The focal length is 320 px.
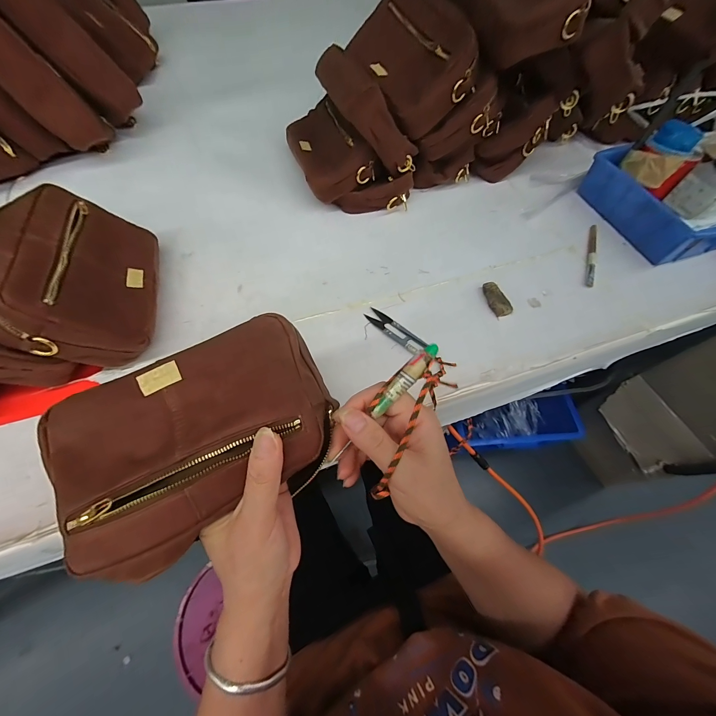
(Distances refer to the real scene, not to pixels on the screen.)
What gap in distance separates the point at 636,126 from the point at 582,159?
12.5 centimetres

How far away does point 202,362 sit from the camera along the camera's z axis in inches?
8.55

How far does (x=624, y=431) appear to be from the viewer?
0.843 meters

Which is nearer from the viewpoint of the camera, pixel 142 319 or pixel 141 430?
pixel 141 430

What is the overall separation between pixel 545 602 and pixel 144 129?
3.041 feet

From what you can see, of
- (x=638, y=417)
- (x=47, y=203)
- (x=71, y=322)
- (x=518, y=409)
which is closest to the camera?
(x=71, y=322)

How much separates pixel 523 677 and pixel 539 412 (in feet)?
3.210

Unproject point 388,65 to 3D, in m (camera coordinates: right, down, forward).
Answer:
(0.042, -0.404, 0.439)

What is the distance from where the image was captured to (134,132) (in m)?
0.607

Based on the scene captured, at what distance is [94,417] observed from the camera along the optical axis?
0.216m

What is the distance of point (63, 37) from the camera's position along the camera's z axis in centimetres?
47.8

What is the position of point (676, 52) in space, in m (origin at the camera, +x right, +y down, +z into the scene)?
(0.548, -0.524, 0.548)

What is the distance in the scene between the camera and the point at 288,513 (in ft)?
0.818

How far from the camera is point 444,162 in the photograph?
0.507 m

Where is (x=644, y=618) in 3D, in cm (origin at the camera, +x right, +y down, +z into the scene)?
(23.3, 21.2, 25.9)

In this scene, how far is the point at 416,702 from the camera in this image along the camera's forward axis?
252 mm

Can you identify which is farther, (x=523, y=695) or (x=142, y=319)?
(x=142, y=319)

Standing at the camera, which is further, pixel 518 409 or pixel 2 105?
pixel 518 409

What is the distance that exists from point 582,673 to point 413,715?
0.149 metres

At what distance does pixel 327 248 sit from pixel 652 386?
0.886 metres

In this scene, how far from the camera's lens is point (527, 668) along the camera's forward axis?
21.9 cm

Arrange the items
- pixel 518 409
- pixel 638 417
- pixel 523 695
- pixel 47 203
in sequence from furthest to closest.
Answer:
pixel 518 409, pixel 638 417, pixel 47 203, pixel 523 695

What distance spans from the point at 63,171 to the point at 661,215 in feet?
3.022
